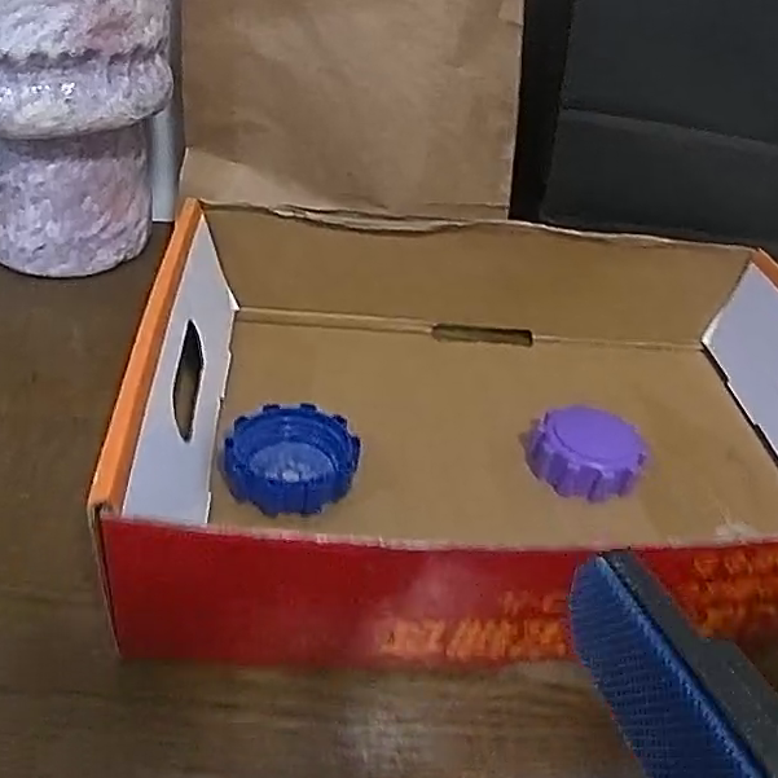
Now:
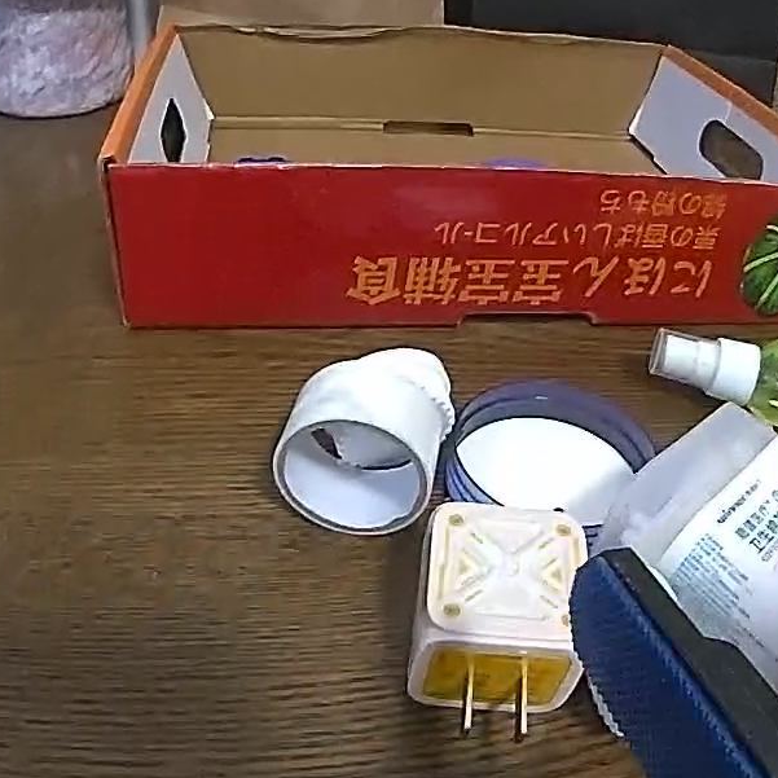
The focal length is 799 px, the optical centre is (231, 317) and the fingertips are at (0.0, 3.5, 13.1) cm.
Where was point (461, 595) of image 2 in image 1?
out of view
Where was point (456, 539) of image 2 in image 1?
out of view
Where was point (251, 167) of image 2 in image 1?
[275, 517]
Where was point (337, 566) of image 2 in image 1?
out of view
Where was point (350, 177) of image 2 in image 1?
[392, 557]
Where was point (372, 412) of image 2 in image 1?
out of view
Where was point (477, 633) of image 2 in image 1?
out of view
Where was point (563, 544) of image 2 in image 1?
out of view
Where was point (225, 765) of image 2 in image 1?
out of view
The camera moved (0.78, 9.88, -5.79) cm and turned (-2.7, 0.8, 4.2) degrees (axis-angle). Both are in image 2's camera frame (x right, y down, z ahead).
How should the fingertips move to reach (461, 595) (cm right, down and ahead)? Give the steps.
Same point in image 1: out of view, so can't triangulate
Depth ≈ 16.4 cm
Right of the camera ≈ 5.1 cm
Down from the camera ≈ 6.2 cm
From the fingertips = (right, down, depth) − fingertips = (5.1, 6.2, 16.4) − (0.0, 3.5, 13.1) = (5.1, 2.7, 3.3) cm
Would closing now pinch that exact spot? no
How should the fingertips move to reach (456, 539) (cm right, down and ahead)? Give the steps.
Same point in image 1: out of view, so can't triangulate
Depth ≈ 17.9 cm
Right of the camera ≈ 5.3 cm
Down from the camera ≈ 5.3 cm
From the fingertips = (right, down, depth) − fingertips = (5.3, 5.3, 17.9) − (0.0, 3.5, 13.1) = (5.3, 1.8, 4.8) cm
Would closing now pinch that exact spot? no
